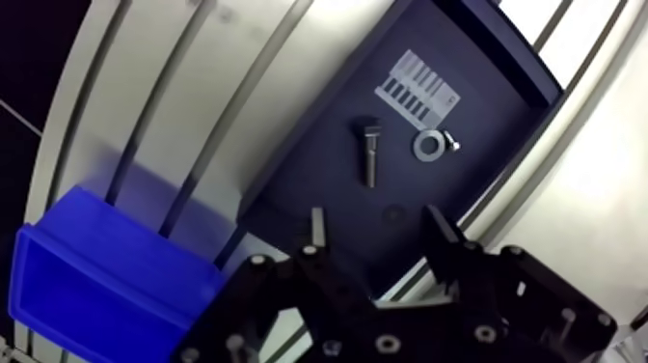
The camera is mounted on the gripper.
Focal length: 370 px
> Looking at this photo, would you say the surface at (x=472, y=52) is nearer to the camera than the surface at (x=580, y=220)?
1. No
2. Yes
2
> How far away does the surface at (x=99, y=263) sit from the point where this was shot?
1. 73.9 centimetres
2. 20.7 centimetres
3. 39.1 centimetres
2
> Is distance camera to the surface at (x=256, y=57) smaller than 40 centimetres?
1. Yes
2. No
1
